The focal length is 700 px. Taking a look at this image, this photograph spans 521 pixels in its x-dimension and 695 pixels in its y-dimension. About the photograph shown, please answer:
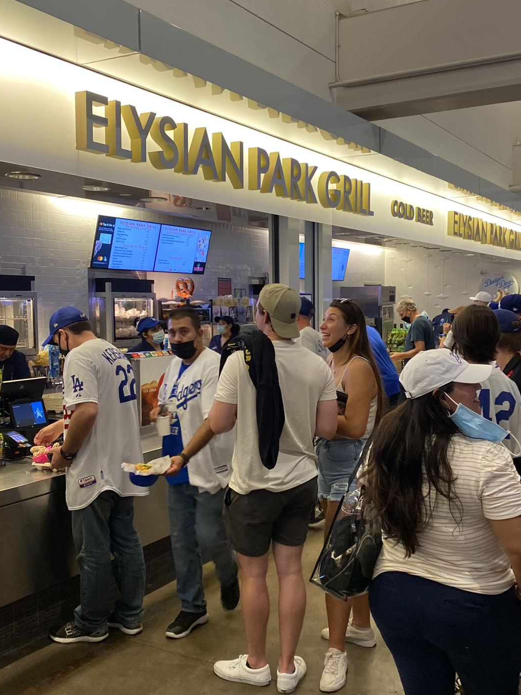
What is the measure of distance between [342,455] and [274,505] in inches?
21.1

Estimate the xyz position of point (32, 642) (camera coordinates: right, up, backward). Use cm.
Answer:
(-111, -144, -343)

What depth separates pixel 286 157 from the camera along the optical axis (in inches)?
216

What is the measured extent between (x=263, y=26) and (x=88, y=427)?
384cm

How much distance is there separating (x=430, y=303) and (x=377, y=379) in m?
8.60

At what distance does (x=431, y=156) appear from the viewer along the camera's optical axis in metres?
6.86

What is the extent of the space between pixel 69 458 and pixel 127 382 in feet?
1.50

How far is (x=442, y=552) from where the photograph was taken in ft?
5.90

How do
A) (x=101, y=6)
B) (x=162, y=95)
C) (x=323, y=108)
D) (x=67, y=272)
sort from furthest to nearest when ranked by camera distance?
(x=67, y=272) > (x=323, y=108) > (x=162, y=95) > (x=101, y=6)

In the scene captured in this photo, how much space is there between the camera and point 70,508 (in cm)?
332

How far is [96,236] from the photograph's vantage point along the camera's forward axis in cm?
630

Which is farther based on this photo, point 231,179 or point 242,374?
point 231,179

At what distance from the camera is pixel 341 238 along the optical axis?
7601 millimetres

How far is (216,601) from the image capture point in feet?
12.7

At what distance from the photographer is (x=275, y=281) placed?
6.35 meters

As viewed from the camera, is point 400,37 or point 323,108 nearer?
point 323,108

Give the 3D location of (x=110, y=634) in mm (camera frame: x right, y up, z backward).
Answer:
(-751, -1445, -3513)

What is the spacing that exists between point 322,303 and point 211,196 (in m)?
2.59

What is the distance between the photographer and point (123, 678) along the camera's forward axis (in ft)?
10.2

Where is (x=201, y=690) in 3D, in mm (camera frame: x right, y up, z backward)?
(-251, -1474, -2979)

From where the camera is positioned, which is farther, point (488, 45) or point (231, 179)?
point (488, 45)

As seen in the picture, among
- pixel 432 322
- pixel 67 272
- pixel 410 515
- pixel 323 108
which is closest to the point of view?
pixel 410 515

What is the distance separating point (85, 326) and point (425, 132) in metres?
6.72
